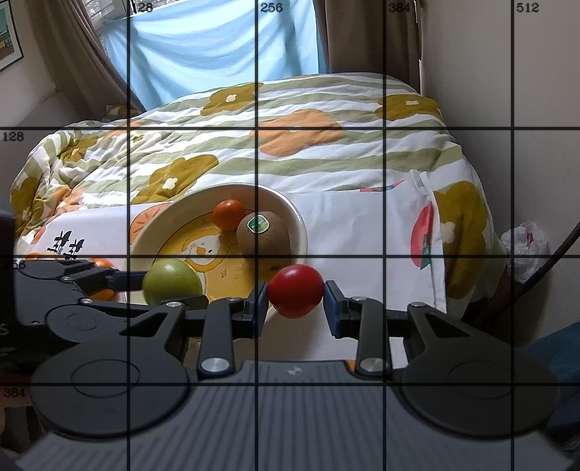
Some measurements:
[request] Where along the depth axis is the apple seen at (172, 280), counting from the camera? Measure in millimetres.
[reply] Roughly 204 mm.
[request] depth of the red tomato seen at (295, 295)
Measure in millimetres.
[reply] Maybe 131 mm.
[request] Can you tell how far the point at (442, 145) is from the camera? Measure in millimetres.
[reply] It's about 623 mm away.
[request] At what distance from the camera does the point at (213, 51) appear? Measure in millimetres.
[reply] Depth: 1299 mm.
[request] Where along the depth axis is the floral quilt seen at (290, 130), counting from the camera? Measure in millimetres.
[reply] About 819 mm from the camera.
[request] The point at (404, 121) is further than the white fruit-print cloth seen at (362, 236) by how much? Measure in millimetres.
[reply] Just about 456 mm.
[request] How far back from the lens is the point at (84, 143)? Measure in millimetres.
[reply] 1081 mm.
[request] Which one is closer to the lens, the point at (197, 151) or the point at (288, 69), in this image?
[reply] The point at (197, 151) sits closer.
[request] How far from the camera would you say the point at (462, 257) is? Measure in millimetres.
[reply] That's 450 mm.
